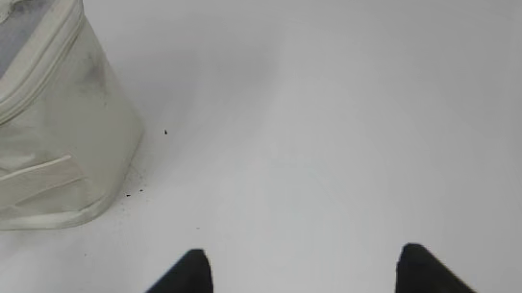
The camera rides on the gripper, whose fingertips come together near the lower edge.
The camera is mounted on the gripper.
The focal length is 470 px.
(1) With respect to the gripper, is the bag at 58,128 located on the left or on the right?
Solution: Left, judging by the image.
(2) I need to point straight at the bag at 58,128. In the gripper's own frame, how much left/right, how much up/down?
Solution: It's 16.0 centimeters to the left and 2.2 centimeters down in the gripper's frame.
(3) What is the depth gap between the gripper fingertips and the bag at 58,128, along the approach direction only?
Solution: 20.9 centimeters more.
